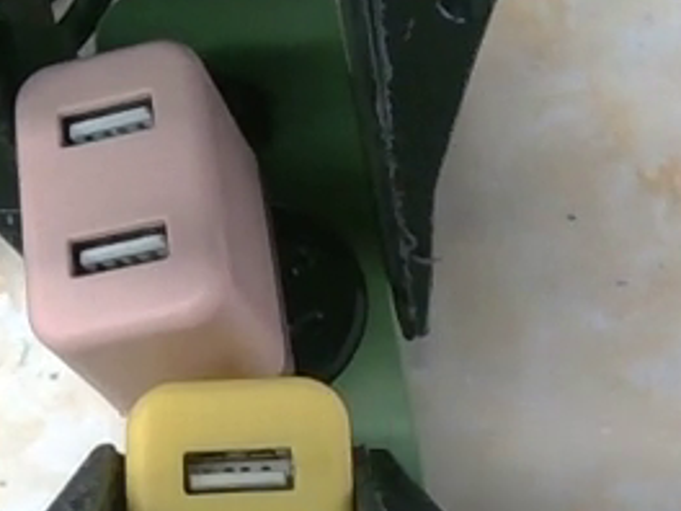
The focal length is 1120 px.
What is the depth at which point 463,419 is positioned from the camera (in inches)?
8.93

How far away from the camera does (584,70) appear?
0.237 m

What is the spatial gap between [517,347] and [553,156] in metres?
0.040

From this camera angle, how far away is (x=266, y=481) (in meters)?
0.123

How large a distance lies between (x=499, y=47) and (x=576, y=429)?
0.081 m

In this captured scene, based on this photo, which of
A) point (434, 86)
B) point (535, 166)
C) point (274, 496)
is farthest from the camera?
point (535, 166)

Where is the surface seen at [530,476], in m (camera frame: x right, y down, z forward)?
(0.038, 0.044, 0.224)

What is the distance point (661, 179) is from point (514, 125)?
0.105 feet

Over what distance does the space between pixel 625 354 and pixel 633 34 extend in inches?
2.63

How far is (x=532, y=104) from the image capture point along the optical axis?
0.237 m

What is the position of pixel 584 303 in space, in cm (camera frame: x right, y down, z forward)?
(4.9, 1.0, 23.0)

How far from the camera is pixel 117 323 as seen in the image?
132mm

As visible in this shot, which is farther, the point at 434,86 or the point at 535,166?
the point at 535,166

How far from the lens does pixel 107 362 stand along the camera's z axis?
137 millimetres

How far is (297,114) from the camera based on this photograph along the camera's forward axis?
0.640ft

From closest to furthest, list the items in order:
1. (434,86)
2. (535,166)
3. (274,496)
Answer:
(274,496)
(434,86)
(535,166)

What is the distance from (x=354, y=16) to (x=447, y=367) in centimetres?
8.8

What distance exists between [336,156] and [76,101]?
0.060 metres

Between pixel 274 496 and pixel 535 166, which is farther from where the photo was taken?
pixel 535 166

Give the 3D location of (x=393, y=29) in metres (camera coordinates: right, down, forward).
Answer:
(0.006, -0.028, 0.141)

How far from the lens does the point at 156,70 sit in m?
0.144

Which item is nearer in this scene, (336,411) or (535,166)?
(336,411)

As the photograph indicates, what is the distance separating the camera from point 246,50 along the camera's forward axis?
0.649 ft
